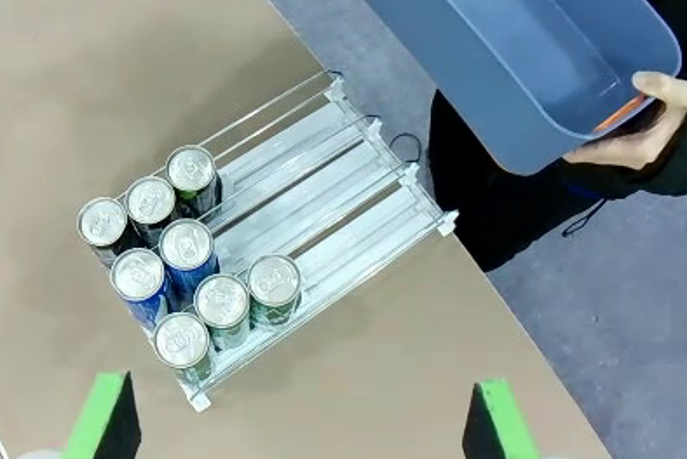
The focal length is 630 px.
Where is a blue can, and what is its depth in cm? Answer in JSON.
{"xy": [189, 239], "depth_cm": 59.2}
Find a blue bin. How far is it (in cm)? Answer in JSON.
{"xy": [525, 25], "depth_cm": 56.9}
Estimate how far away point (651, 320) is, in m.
1.697
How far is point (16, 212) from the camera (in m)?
0.743
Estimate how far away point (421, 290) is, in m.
0.730
